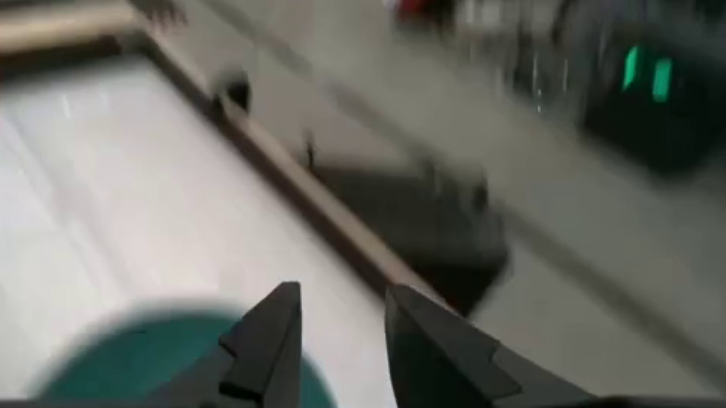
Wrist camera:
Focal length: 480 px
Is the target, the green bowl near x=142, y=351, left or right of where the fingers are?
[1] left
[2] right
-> 1
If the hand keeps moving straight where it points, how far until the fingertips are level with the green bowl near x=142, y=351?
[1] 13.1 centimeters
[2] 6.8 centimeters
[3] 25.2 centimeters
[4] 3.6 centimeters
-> 1
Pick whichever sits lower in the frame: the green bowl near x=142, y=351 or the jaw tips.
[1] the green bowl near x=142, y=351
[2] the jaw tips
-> 1
